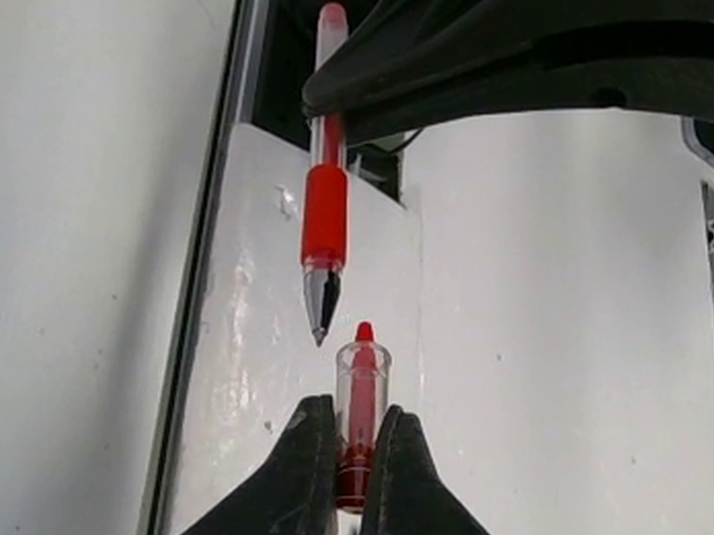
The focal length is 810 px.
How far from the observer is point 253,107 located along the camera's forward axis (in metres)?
0.474

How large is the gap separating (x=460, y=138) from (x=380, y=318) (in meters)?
0.178

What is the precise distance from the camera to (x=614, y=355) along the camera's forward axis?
2.070ft

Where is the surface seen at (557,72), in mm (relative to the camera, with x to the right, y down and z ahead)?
(45, -44, 184)

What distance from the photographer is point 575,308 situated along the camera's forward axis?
61.9 centimetres

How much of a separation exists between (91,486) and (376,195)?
254mm

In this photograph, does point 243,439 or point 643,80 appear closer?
point 643,80

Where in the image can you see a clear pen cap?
(362, 400)

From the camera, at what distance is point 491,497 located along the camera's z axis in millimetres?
504

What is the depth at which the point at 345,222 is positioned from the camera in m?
0.190

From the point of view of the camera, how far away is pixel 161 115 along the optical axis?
17.58 inches

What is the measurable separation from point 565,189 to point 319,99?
18.87 inches

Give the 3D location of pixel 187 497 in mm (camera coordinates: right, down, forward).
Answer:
(-80, 109, 380)

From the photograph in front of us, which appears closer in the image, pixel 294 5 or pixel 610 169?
pixel 294 5

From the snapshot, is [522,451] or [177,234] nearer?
[177,234]

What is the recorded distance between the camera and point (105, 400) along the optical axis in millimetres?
375

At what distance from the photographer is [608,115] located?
0.737 metres

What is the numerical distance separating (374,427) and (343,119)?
0.101 meters
